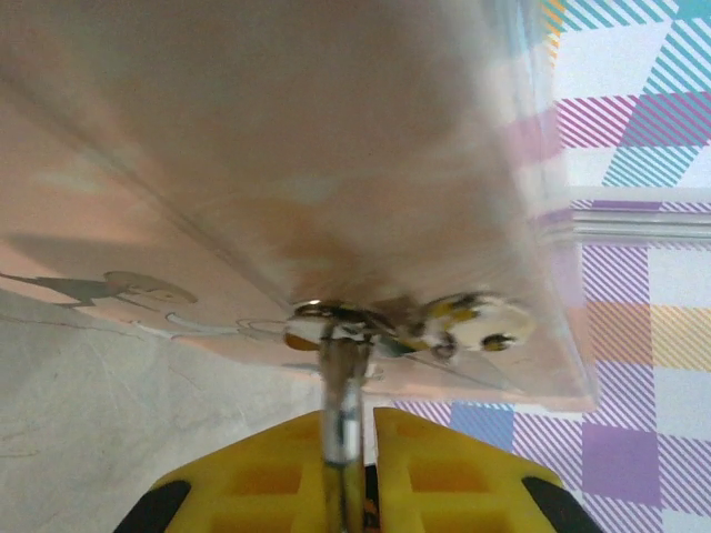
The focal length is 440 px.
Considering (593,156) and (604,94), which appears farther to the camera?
(593,156)

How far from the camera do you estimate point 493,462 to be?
0.067 metres

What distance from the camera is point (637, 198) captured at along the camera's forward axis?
615 mm

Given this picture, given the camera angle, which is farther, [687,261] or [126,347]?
[687,261]

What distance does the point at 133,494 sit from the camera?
0.160m

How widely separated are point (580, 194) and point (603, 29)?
11.47 inches

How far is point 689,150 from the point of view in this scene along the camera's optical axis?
510 millimetres

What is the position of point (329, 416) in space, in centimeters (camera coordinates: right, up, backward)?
(-0.3, -2.1, -6.1)

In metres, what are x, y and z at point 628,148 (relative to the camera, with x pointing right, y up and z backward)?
(0.340, 0.146, -0.526)

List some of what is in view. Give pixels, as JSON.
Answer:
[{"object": "thin shackle", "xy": [339, 389]}]

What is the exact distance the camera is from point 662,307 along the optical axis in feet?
2.029

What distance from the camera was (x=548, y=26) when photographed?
39.2 centimetres

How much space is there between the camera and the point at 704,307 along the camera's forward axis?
0.604 metres

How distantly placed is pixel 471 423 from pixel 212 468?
630mm

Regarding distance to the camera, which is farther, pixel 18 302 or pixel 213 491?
pixel 18 302

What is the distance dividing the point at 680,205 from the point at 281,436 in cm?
73.2

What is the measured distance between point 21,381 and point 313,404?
22.6 cm

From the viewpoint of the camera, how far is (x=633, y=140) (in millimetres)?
512
